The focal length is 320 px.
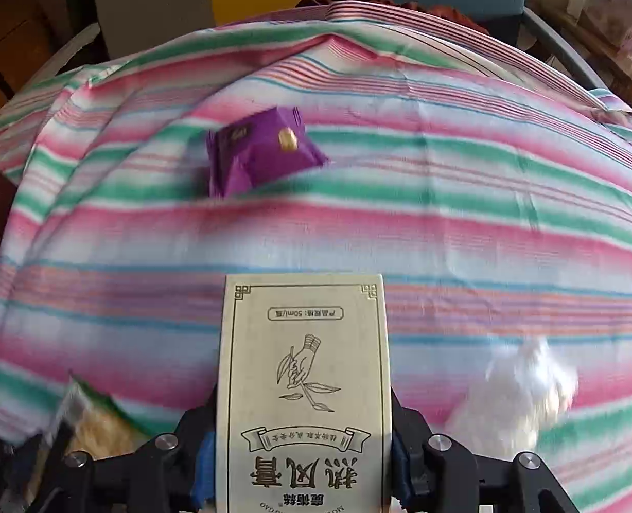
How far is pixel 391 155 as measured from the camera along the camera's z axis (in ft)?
0.613

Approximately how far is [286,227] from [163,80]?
21.1 centimetres

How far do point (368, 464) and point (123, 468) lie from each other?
0.231 ft

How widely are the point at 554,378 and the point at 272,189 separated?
16.8cm

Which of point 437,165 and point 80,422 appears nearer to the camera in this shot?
point 80,422

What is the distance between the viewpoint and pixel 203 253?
0.157 metres

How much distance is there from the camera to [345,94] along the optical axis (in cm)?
21.7

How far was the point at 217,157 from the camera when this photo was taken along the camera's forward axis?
0.166 meters

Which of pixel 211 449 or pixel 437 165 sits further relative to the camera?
pixel 437 165

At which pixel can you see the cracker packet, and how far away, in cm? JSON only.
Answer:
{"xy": [97, 416], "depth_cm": 9.7}

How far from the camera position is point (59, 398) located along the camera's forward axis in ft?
0.386

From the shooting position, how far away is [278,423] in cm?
8.1

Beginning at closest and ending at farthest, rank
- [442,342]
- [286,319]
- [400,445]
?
[400,445]
[286,319]
[442,342]

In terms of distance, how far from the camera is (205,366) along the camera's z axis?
0.131 metres

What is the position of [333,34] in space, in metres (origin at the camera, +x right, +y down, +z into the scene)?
(0.016, -0.187, 0.218)

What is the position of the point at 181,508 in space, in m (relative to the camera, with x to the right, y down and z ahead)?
(-0.034, 0.062, 0.055)

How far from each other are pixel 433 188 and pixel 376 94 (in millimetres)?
96

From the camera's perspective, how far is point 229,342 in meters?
0.093

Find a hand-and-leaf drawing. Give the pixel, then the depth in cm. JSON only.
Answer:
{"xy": [303, 349], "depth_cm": 9.2}
